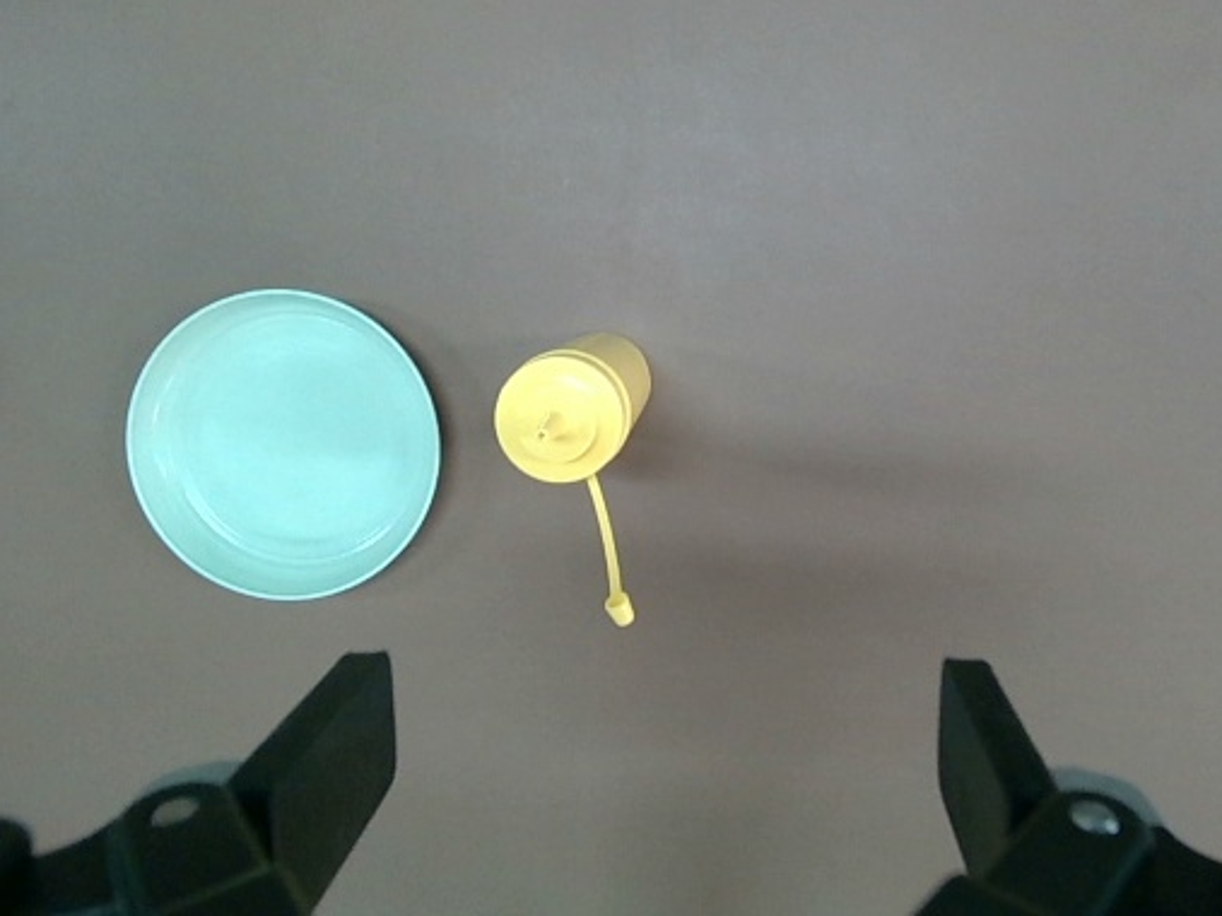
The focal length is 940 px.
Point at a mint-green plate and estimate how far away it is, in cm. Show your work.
Position in the image: (283, 435)
Opposite edges: (171, 332), (394, 555)
Size in pixels = sqrt((394 - 171)^2 + (555 - 332)^2) = 315 px
Real size: about 19.9 cm
Depth = focal length * real size / size in pixels = 940 * 19.9 / 315 = 59.4 cm
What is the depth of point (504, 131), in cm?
59.7
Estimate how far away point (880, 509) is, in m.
0.614
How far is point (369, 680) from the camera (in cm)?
14.0
